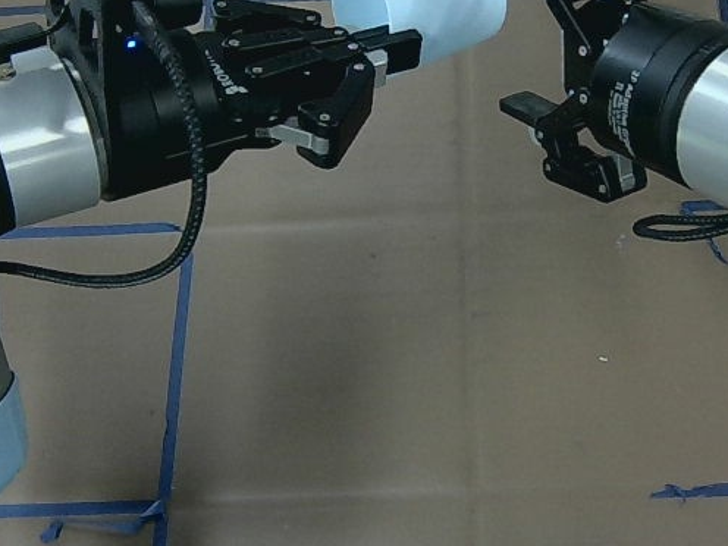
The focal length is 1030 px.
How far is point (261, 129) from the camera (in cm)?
49.0
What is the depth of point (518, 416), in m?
0.809
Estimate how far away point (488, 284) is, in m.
0.858
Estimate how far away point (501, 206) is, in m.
0.884
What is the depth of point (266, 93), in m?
0.495
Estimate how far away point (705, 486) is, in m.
0.780
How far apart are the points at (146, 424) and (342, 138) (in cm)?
42.7
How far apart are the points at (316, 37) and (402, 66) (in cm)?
4.9
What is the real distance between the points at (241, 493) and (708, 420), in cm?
36.8
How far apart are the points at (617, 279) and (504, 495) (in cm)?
20.1
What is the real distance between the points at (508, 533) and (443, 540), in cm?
4.9
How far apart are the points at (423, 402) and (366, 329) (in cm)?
7.8
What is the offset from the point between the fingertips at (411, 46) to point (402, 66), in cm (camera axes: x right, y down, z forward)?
-0.4, 1.3, -1.2
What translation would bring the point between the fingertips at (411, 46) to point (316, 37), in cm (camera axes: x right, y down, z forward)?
-4.9, 0.0, -2.8
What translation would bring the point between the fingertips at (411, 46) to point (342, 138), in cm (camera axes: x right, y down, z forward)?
-3.2, 5.7, -6.2
